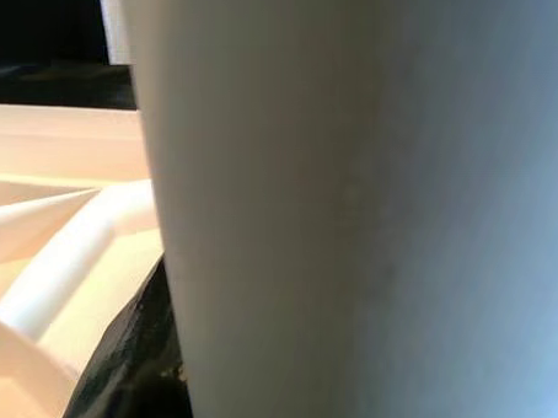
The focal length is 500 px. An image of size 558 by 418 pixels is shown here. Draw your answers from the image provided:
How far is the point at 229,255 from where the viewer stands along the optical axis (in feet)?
0.17

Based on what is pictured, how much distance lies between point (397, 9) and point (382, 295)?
0.089ft

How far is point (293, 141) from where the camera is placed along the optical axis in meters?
0.04

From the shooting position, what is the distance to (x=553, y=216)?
46 mm

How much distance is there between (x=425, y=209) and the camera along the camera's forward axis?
0.149ft

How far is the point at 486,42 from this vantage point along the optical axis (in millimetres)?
39

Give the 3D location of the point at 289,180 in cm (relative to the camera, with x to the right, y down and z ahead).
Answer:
(0.1, -0.3, 4.5)

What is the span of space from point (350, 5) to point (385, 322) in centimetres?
3.1

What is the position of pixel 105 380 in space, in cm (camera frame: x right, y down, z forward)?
(-2.1, 2.1, 6.3)

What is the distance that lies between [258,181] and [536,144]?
0.03 meters

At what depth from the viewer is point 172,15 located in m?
0.04

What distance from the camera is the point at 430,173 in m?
0.04

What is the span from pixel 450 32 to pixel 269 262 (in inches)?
1.06

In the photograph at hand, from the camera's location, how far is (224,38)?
41 mm

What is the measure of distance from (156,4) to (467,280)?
0.04m

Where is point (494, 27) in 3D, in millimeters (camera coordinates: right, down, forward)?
(17, -14, 38)

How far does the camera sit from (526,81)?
0.04 metres
